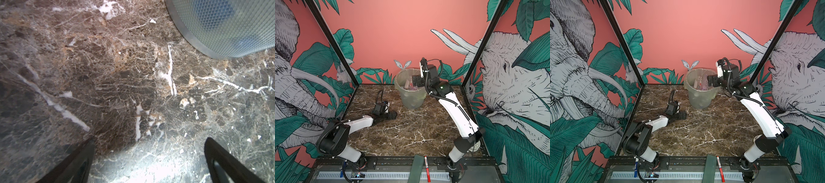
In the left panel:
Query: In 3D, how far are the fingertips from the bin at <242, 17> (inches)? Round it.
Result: 6
